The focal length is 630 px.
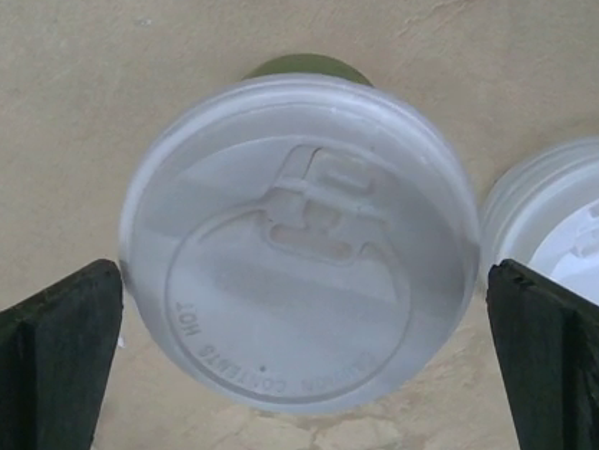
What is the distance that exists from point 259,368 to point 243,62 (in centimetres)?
13.0

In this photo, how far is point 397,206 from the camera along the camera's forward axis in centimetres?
13.4

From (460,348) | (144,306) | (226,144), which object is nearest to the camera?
(226,144)

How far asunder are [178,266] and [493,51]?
15.7cm

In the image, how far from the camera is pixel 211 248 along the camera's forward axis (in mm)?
141

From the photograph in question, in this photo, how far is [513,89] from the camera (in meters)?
0.242

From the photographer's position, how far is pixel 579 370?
0.099 metres

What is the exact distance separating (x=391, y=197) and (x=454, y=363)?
194mm

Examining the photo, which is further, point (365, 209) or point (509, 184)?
point (509, 184)

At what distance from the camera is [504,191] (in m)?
0.254

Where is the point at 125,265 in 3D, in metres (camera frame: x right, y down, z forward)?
(-0.041, 0.009, 0.149)

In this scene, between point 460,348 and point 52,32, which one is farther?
point 460,348

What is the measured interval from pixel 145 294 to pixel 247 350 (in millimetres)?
29

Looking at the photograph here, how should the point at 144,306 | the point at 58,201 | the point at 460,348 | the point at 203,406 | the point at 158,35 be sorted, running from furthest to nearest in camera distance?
the point at 203,406
the point at 460,348
the point at 58,201
the point at 158,35
the point at 144,306

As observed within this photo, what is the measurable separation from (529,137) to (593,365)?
17.3 cm

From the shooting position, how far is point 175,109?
0.826 feet

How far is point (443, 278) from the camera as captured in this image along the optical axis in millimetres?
144

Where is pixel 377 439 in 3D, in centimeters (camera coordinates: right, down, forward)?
(4.1, 11.1, 32.8)

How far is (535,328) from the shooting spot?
0.118 meters

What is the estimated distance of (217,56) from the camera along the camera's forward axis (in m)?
0.241

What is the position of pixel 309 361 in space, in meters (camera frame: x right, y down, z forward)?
(0.003, 0.034, 0.156)

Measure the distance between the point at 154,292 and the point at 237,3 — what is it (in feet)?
0.426
